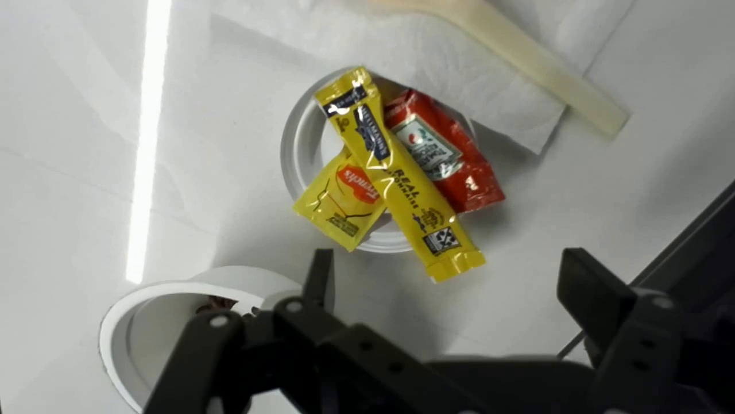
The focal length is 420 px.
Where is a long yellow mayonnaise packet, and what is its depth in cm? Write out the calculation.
Position in the image: (425, 217)
Endpoints: (338, 79), (459, 273)
Apparent size = √((459 - 338)² + (273 - 79)²) = 229 px
Physical size ≈ 10.6 cm
Depth = focal length × physical size / apparent size = 420 × 10.6 / 229 = 19.4 cm
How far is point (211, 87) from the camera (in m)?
0.207
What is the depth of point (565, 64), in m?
0.173
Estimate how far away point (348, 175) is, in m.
0.202
